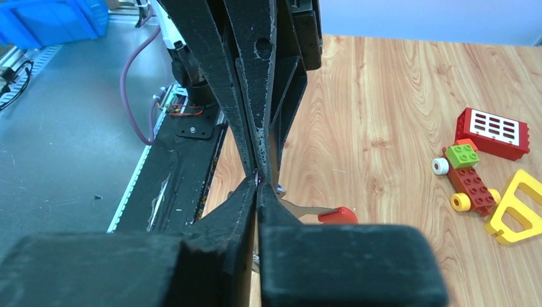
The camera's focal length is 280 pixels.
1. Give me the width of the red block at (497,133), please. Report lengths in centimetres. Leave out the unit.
6.9
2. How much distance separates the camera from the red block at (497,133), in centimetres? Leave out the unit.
45.9
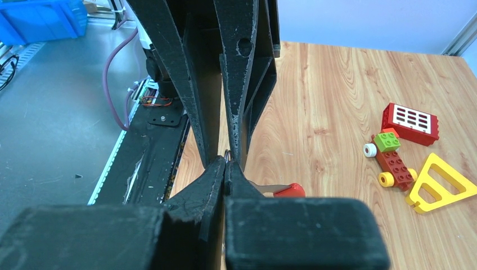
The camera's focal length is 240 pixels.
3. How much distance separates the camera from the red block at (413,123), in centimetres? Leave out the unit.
50.0
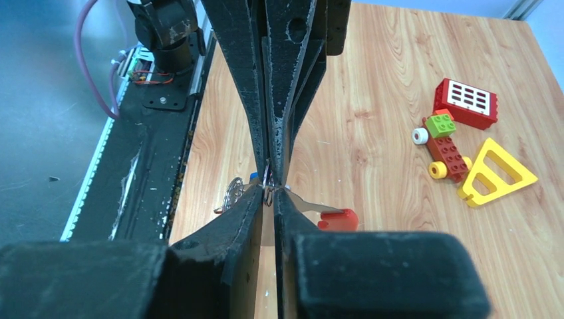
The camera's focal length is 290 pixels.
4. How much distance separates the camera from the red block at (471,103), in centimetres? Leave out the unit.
49.8
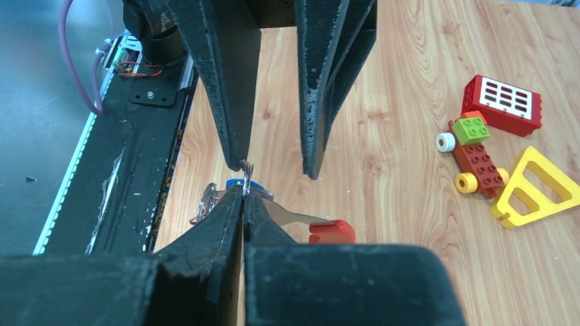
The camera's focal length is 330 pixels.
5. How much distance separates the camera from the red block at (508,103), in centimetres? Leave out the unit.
48.1
